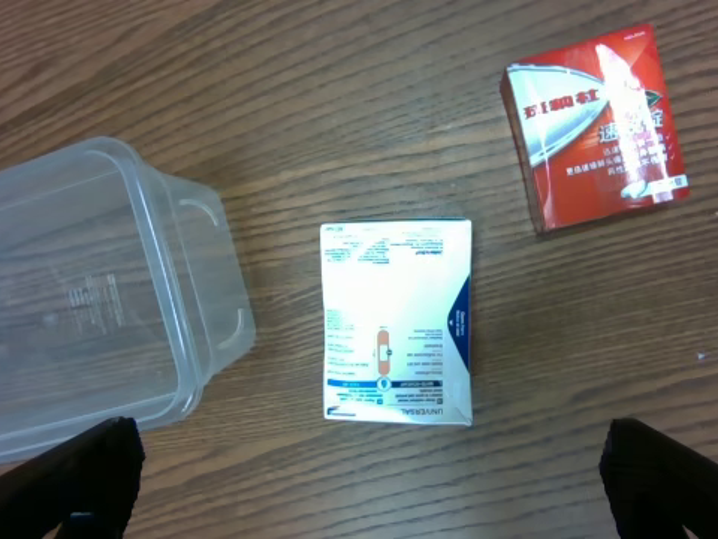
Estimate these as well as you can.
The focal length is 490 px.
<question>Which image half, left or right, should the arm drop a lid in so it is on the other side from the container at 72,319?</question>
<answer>right</answer>
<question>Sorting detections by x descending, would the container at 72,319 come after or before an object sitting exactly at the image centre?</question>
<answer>after</answer>
